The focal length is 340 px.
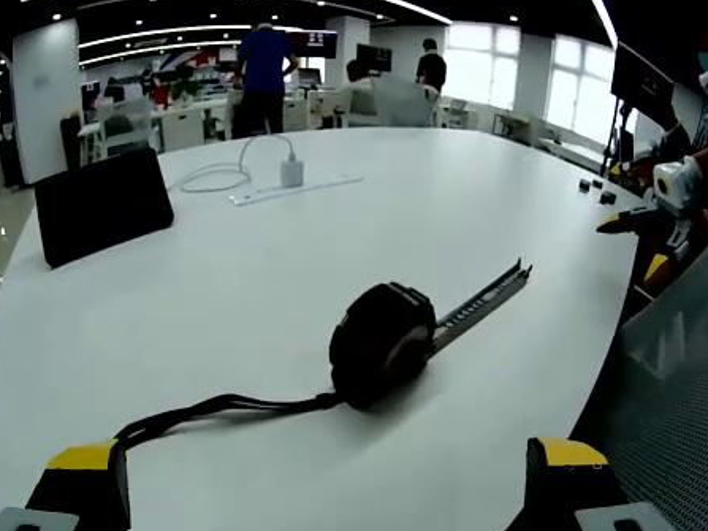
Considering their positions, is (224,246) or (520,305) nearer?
(520,305)

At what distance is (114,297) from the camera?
325mm

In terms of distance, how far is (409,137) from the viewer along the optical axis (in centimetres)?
131.5

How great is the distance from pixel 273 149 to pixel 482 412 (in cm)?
90.8

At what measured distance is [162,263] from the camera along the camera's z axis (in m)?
0.392

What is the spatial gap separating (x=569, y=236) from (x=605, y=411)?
1.441ft

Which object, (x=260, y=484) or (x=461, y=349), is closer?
(x=260, y=484)

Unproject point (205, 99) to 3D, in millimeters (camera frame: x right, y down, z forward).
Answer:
(-1701, -1957, 3304)

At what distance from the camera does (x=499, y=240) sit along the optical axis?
1.732 feet

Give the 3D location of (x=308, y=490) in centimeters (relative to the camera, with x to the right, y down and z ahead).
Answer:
(-2.9, 14.7, 18.4)

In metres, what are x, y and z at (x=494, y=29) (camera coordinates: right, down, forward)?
(2.457, -4.099, 4.396)

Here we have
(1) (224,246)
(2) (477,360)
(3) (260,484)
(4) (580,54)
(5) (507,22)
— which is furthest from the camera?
(5) (507,22)

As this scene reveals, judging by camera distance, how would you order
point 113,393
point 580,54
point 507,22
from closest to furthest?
point 113,393 → point 580,54 → point 507,22

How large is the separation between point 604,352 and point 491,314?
0.511ft

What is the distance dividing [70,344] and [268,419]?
236mm

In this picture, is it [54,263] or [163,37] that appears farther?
[163,37]

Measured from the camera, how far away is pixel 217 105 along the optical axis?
2940mm

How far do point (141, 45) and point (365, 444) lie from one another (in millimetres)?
7307

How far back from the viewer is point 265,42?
253.9cm

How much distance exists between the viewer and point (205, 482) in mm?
176

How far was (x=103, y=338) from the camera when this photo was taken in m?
0.270

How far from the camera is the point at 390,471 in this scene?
7.91 inches

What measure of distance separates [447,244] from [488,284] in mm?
105
